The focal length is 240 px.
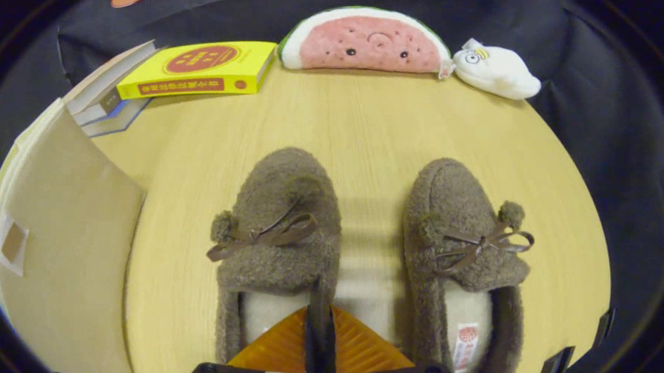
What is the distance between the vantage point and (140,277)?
0.511 feet

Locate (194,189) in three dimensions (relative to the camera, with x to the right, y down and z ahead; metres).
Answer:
(-0.144, 0.000, 0.221)

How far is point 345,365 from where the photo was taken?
70mm

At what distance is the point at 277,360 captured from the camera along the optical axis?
7.2 centimetres

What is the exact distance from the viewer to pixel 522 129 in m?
0.325

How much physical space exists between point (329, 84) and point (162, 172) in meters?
0.284

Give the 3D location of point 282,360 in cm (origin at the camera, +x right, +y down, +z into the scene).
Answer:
(-2.1, 8.4, 7.3)

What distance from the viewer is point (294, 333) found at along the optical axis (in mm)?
98

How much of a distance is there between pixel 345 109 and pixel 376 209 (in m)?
0.174

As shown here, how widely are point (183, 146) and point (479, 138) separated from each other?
402 millimetres

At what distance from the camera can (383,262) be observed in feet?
0.593

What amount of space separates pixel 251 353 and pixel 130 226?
20.6 cm

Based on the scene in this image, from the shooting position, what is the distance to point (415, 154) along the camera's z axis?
25.9 centimetres

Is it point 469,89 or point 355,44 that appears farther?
point 469,89

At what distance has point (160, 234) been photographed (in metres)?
0.187

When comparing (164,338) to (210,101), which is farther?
(210,101)

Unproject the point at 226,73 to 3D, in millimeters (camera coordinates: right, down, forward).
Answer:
(-157, -201, 296)

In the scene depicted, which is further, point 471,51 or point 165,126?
point 471,51

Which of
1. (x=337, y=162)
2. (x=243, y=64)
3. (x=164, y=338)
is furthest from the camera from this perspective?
(x=243, y=64)

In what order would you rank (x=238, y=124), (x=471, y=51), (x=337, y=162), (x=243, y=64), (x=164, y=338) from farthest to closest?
(x=471, y=51) → (x=243, y=64) → (x=238, y=124) → (x=337, y=162) → (x=164, y=338)

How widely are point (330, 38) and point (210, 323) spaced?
448mm

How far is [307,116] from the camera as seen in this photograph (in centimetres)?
29.5

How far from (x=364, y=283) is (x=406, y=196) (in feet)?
0.338
